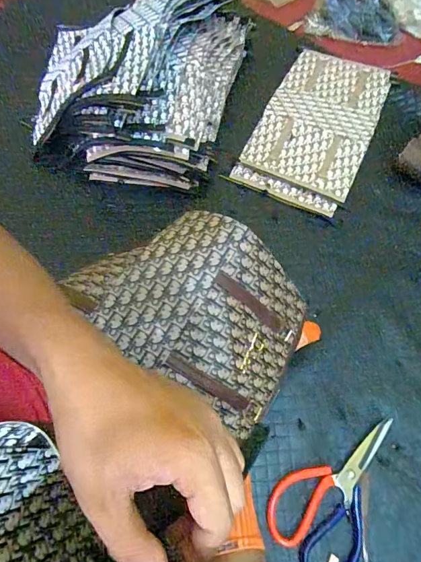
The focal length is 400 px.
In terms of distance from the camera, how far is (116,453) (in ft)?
0.679

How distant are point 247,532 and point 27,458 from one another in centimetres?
27.3

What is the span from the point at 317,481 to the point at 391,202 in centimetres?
52.0

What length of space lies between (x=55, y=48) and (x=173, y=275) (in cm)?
86.6

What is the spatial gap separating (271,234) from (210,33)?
442 mm

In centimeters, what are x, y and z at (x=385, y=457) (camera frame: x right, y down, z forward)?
(24.3, 24.4, 56.6)

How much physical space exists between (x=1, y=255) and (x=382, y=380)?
1.828 ft

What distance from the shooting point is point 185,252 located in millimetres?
450

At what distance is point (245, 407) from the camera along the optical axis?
1.548 ft

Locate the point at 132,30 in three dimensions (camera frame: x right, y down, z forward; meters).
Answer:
(-0.144, -0.459, 0.714)

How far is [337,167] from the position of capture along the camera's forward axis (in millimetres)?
822

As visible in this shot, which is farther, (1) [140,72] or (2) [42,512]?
(1) [140,72]

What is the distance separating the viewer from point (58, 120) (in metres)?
0.735

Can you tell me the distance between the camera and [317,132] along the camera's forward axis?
871mm

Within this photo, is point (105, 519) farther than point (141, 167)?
No

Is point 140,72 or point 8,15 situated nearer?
point 140,72

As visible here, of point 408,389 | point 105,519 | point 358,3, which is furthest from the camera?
point 358,3

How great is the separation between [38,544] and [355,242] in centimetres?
64.5

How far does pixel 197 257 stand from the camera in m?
0.446

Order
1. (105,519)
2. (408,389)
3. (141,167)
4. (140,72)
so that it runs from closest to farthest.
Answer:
(105,519) < (408,389) < (140,72) < (141,167)

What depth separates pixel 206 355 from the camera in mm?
440

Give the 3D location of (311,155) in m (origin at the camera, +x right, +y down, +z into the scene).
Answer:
(0.212, -0.267, 0.838)

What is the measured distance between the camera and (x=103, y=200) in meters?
0.821
